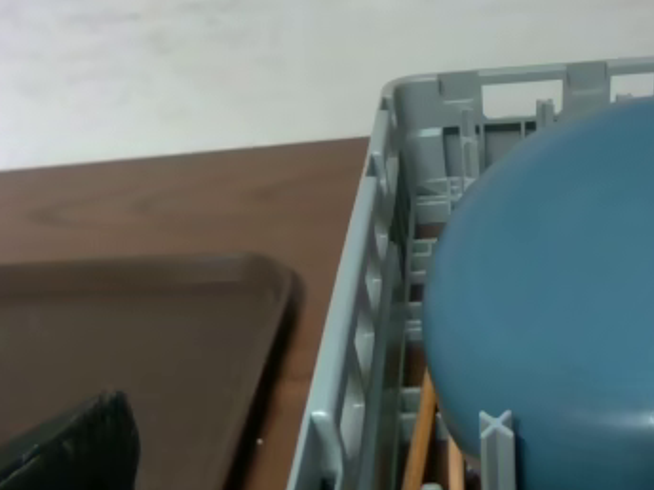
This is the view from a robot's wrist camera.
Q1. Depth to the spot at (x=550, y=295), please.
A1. 0.211m

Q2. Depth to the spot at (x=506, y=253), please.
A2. 0.232m

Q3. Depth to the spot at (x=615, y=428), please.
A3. 0.177m

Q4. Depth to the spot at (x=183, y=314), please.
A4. 0.415m

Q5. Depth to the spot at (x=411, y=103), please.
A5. 0.445m

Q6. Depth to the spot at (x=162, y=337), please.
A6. 0.400m

